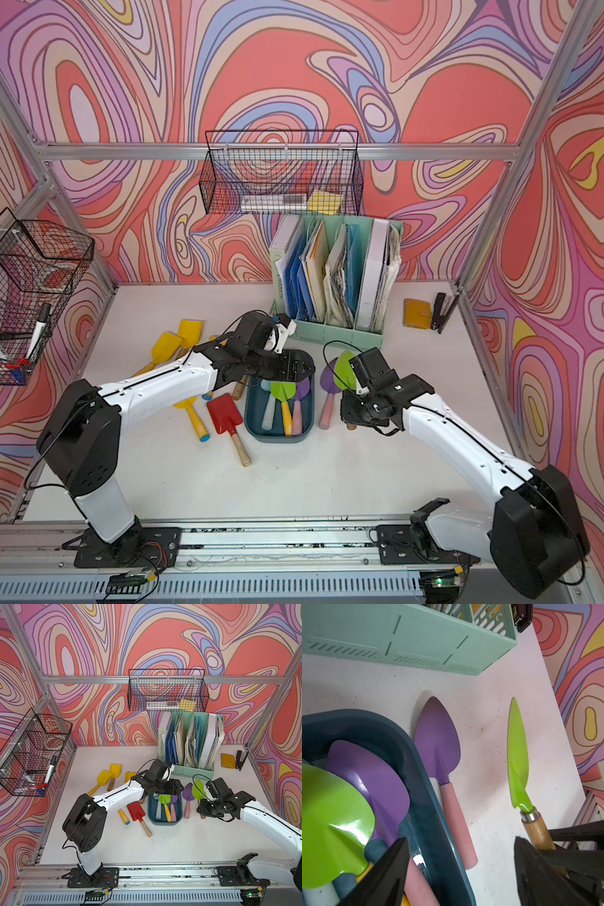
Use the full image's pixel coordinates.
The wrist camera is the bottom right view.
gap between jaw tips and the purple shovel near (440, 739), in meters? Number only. 0.16
